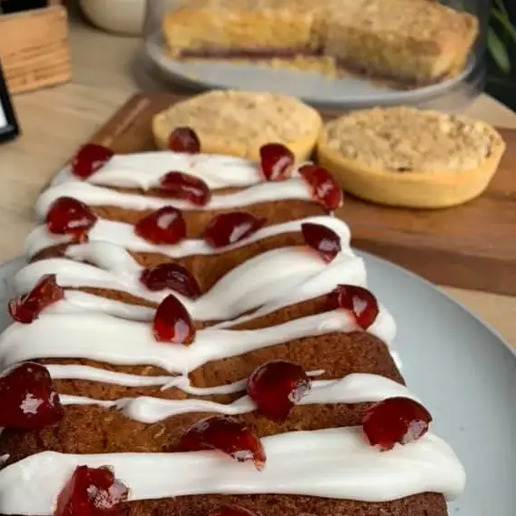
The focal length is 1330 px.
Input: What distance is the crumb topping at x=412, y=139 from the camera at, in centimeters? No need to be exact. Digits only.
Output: 56
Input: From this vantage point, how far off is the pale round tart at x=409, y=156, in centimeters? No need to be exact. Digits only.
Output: 55
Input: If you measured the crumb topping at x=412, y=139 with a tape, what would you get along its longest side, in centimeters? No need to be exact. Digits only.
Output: 7
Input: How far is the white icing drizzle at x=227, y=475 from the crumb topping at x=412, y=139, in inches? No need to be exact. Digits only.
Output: 10
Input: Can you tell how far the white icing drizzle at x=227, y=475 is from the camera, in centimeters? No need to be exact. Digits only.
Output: 35
